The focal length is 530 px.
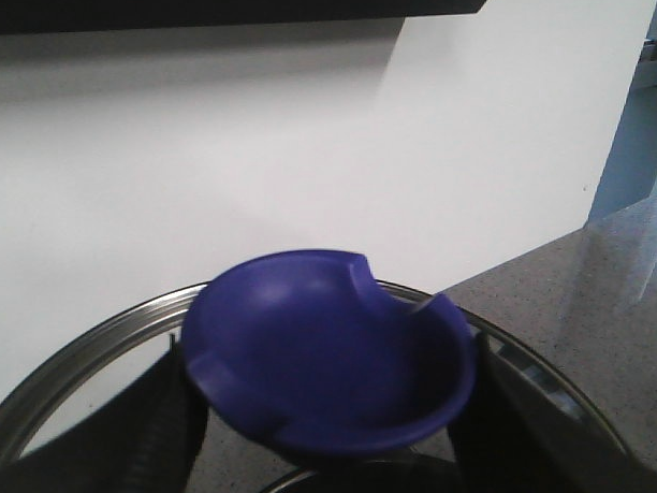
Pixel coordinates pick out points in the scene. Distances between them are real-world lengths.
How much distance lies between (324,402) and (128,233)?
0.831 ft

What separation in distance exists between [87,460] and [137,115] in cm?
26.3

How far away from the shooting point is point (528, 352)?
187mm

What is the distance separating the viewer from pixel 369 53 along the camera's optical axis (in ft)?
1.254

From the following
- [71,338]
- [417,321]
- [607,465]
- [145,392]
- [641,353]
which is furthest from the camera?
[641,353]

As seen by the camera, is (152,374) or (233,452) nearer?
(152,374)

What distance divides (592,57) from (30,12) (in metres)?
0.541

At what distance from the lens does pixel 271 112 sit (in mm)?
355

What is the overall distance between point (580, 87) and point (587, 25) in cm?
6.7

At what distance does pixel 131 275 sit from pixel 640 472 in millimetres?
320

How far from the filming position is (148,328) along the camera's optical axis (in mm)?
175

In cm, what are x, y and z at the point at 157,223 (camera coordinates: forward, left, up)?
(33.9, 10.9, 1.4)

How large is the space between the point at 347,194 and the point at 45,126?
0.226 meters

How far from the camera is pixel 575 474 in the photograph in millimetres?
77

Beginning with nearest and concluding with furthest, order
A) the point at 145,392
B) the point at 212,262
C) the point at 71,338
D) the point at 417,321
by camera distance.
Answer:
the point at 145,392
the point at 417,321
the point at 71,338
the point at 212,262

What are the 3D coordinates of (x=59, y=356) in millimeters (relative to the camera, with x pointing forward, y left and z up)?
(160, 79, -32)

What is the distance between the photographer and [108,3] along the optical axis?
213 mm

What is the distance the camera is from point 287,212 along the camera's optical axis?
0.401 metres

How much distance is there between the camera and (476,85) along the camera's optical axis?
46.6 cm

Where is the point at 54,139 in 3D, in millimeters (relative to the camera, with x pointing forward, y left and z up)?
(282, 145, 57)

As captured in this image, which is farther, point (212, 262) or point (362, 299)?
point (212, 262)

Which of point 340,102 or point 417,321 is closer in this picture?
point 417,321

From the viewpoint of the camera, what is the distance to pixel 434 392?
108 mm
